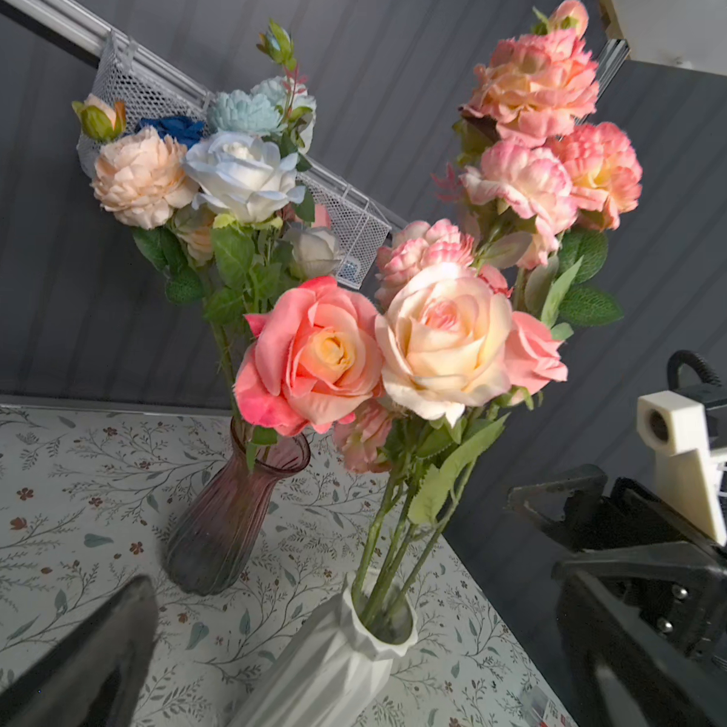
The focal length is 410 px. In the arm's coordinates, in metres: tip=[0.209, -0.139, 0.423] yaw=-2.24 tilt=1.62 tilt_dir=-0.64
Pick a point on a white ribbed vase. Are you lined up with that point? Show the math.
White ribbed vase: pixel (328, 667)
Spot straight below the gripper: below the image
Offset right in the image ~ 0.102 m
Offset up in the image ~ 0.137 m
Image right, in the arm's axes = (cos(yaw), sin(yaw)) = (cos(-2.24), sin(-2.24)) = (-0.620, -0.784)
Image up, in the arm's axes = (-sin(yaw), cos(yaw)) = (0.784, -0.620)
Move = offset right * image right + offset up * image up = 0.102 * (-0.620, -0.784) + 0.137 * (0.784, -0.620) = (0.044, -0.165) m
Goal = tip + move = (0.209, -0.139) + (0.044, -0.165) = (0.253, -0.304) m
Length of the move = sqrt(0.044**2 + (-0.165)**2) = 0.171 m
Lined up (within 0.02 m)? 0.171 >= 0.02, so no
